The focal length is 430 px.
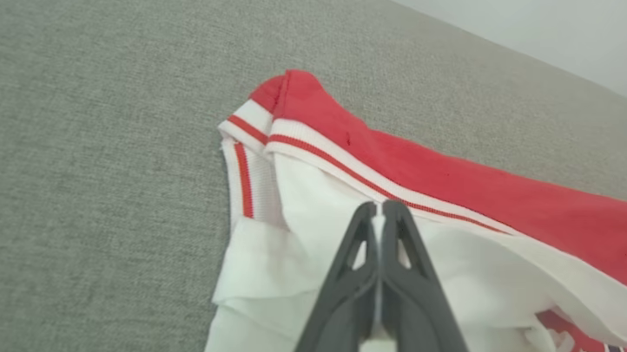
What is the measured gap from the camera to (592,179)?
27.5 centimetres

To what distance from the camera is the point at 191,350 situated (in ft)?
0.456

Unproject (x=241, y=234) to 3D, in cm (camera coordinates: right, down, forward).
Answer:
(-2.6, 2.2, 16.2)

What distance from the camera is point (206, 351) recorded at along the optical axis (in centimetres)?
13.8

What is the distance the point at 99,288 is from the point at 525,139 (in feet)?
0.864

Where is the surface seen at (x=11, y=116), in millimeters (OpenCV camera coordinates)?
(-113, -22, 174)

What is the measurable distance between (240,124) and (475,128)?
0.507 ft

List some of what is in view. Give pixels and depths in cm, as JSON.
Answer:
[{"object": "white panel", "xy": [305, 220], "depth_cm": 16.2}]

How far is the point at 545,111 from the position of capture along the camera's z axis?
0.326 meters

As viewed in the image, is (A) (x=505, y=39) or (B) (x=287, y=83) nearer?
(B) (x=287, y=83)

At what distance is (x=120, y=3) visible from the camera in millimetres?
238

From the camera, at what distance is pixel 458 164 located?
22.5cm

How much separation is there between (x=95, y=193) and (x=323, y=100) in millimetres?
105

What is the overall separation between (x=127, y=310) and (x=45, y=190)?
5.4 centimetres

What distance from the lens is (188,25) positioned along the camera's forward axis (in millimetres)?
242

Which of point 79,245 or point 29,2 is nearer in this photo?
point 79,245

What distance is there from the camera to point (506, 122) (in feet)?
0.941

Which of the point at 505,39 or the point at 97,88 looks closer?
the point at 97,88
